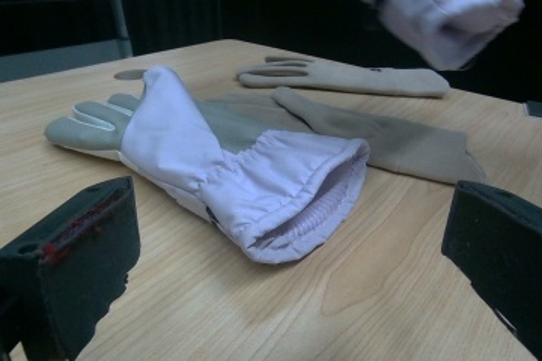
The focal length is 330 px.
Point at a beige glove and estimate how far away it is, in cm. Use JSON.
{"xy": [420, 151], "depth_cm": 26.9}
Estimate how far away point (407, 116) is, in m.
0.328
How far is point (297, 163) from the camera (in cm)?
18.3
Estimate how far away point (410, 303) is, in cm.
15.1
